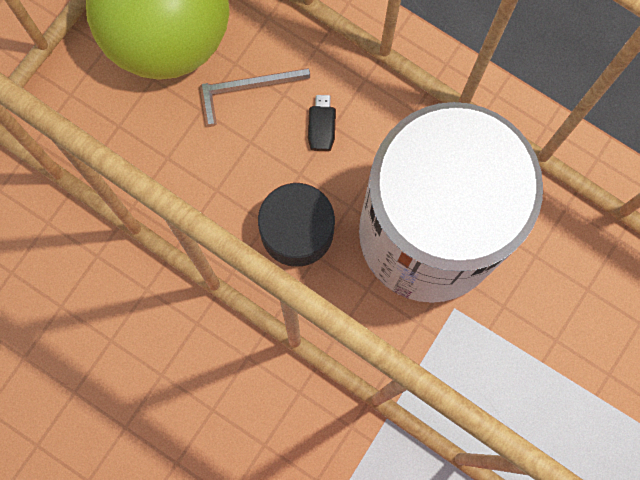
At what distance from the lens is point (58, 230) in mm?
550

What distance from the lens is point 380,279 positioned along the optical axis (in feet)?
1.761

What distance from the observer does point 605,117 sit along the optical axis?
1236 mm

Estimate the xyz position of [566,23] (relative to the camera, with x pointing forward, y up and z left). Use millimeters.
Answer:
(1258, 260, -296)

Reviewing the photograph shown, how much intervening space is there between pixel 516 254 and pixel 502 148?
117 mm

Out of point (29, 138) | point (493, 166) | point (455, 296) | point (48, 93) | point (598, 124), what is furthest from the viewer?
point (598, 124)

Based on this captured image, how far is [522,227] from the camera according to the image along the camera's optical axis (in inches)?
17.29

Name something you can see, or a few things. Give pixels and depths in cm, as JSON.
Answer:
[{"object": "can", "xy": [448, 200], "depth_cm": 44.1}, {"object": "cylinder", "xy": [296, 224], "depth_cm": 52.3}]

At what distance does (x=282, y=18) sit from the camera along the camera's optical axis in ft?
1.882

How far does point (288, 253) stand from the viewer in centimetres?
52.0

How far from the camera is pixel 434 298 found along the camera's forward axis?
0.524 metres

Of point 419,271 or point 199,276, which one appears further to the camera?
point 199,276

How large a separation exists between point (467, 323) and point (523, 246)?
5.1 centimetres

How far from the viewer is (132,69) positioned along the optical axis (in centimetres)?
52.9

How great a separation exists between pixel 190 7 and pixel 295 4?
0.261 feet

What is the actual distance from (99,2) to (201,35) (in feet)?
0.170

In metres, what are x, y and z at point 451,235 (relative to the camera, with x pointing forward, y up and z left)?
(0.438, 0.002, -0.055)

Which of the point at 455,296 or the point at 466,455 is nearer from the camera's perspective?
the point at 466,455
